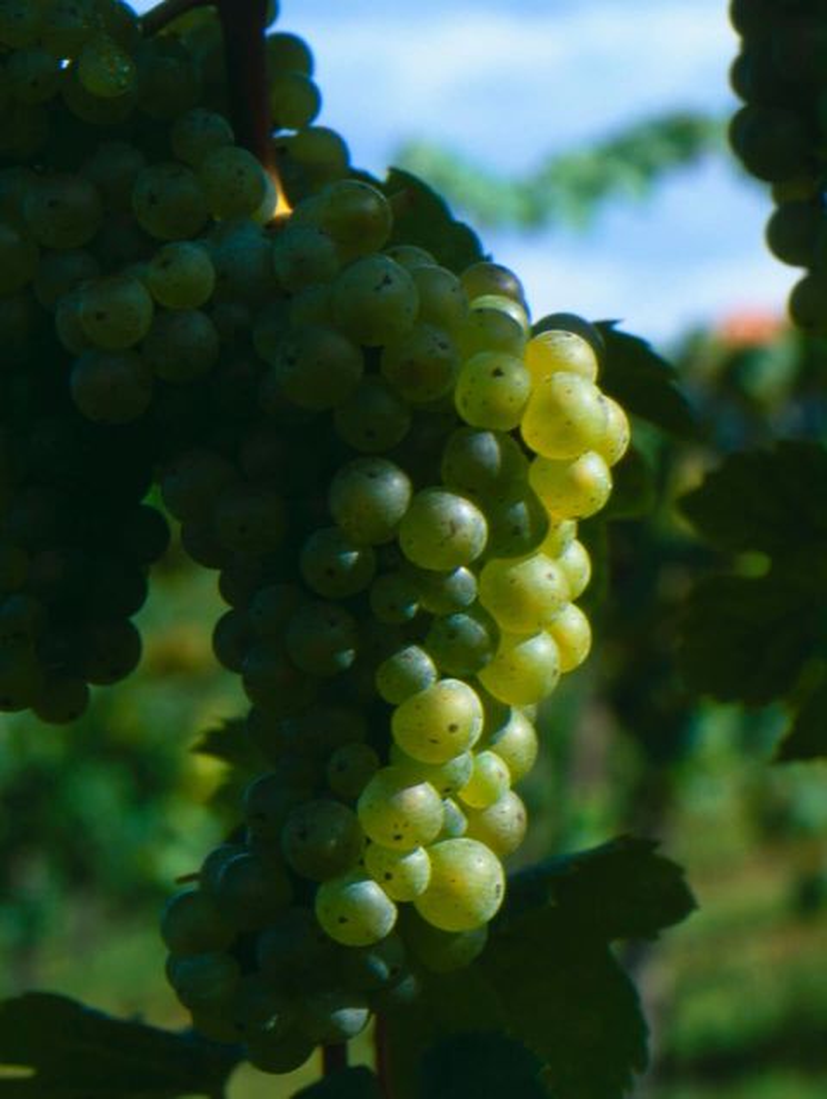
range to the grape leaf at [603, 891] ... 53.0 centimeters
